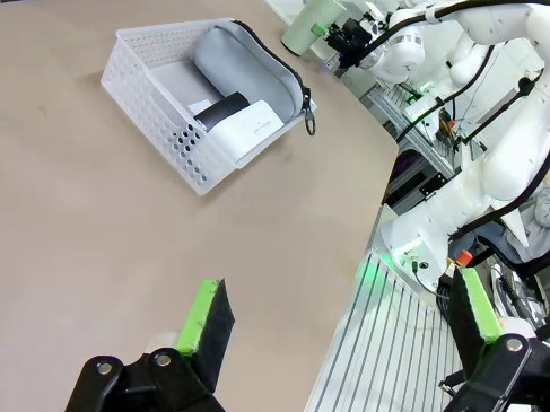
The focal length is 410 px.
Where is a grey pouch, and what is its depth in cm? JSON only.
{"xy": [232, 57], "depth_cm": 61.1}
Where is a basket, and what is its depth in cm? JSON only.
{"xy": [151, 77], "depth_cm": 41.7}
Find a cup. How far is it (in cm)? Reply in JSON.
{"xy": [322, 11], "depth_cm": 91.2}
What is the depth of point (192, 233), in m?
0.427
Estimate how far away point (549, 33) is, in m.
0.667
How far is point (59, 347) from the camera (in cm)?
25.0
